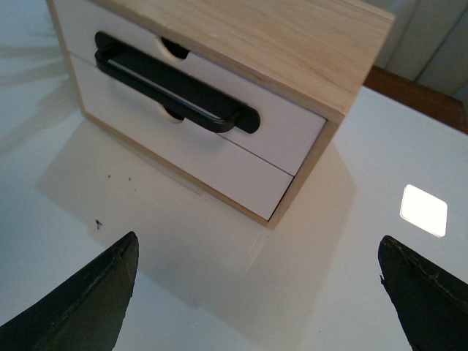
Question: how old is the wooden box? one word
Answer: Unknown

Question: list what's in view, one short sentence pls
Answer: I can see a wooden box with a white front and a black handle, a white surface, a small pale square and two dark gripper fingers.

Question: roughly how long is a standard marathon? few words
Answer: About 42.2 km

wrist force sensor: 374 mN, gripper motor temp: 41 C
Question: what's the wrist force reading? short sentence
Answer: The wrist force sensor reads 374 mN.

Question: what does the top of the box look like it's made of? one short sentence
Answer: The top looks like it's made of light wood.

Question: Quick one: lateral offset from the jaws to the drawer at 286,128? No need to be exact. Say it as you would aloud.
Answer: Four centimetres to the right

